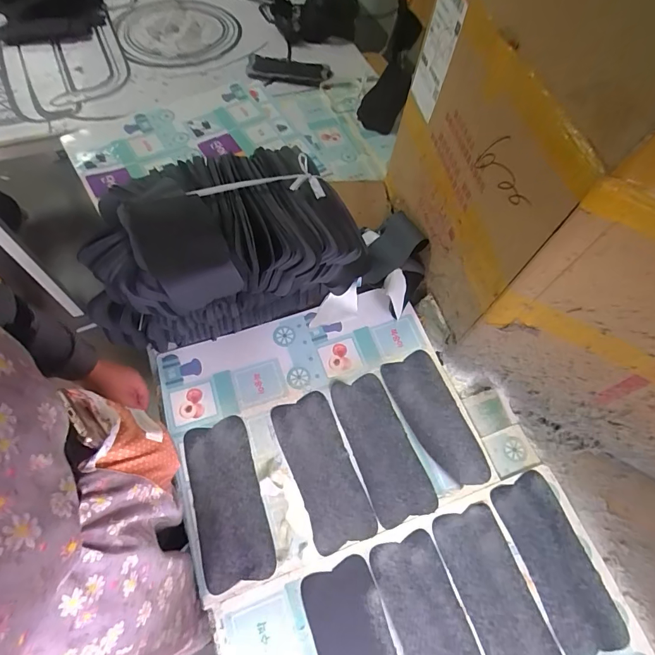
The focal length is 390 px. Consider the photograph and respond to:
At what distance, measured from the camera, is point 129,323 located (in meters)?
0.616

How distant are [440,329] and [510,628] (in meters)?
0.433

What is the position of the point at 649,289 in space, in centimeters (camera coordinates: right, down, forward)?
(33.1, -3.9, 39.9)

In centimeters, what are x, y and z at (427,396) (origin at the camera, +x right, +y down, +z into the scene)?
(17.0, 11.8, 66.0)

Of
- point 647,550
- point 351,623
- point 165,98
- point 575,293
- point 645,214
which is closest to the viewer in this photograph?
point 645,214

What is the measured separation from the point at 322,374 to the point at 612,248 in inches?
17.59

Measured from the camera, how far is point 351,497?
581mm

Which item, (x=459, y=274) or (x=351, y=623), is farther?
(x=459, y=274)

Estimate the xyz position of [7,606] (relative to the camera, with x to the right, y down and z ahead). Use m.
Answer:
(-0.161, 0.140, 0.195)

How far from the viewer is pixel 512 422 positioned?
0.642 meters

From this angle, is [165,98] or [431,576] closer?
[431,576]

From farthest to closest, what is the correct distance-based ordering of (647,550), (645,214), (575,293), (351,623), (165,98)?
1. (165,98)
2. (647,550)
3. (351,623)
4. (575,293)
5. (645,214)

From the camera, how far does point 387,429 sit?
0.636 m

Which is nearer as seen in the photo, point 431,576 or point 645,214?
point 645,214

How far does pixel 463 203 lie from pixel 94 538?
24.19 inches

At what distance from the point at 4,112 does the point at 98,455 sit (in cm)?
105.3

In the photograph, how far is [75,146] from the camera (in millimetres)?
900

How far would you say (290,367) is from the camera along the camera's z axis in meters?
0.687

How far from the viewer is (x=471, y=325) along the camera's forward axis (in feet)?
1.942

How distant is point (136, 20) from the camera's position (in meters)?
1.172

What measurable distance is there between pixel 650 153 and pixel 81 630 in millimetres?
584

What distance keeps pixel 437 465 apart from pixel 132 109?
3.548ft

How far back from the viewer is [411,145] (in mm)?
777
